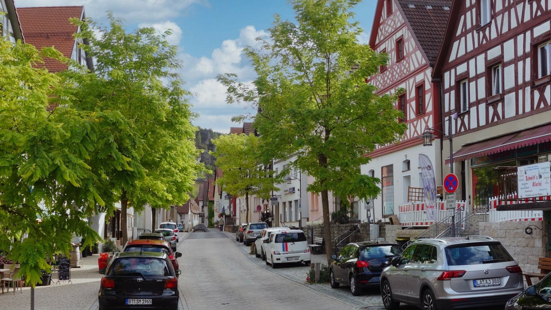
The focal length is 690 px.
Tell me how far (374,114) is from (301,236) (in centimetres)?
1059

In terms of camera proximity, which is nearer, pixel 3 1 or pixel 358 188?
pixel 358 188

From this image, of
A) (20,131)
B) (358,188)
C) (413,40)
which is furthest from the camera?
(413,40)

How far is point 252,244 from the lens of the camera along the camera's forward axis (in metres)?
42.2

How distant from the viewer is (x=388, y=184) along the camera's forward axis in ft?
118

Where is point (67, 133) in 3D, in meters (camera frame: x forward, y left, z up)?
(10.30, 3.14, 0.33)

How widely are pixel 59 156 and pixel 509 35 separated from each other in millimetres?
18719

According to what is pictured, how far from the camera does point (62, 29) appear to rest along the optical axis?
4066 centimetres

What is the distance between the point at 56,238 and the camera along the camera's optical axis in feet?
36.6

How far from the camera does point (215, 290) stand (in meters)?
21.8

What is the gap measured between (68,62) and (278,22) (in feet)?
31.4

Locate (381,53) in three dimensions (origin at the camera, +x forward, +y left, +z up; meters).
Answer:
(24.07, -3.63, 3.49)

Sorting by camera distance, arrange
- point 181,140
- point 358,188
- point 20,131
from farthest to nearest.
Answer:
1. point 181,140
2. point 358,188
3. point 20,131

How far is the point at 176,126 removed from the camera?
24959mm

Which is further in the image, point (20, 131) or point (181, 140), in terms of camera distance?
point (181, 140)

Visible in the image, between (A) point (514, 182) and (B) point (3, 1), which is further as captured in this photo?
(B) point (3, 1)

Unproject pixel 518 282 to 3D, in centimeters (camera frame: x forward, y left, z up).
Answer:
(1333, -451, -236)

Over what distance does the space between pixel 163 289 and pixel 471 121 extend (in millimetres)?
16775

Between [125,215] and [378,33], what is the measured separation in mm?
16415

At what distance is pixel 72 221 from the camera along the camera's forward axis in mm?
11442

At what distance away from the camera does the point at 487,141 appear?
25690 mm

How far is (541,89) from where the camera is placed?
22.2m

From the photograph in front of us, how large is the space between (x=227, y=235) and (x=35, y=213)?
6459cm
